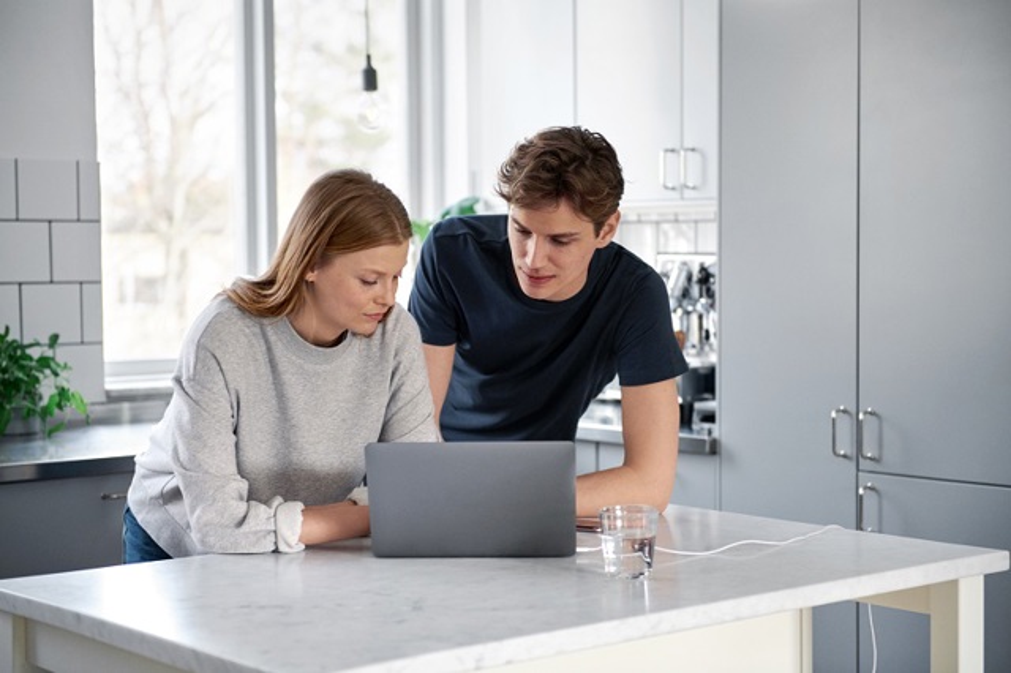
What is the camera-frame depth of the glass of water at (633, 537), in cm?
191.2
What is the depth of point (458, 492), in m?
2.018
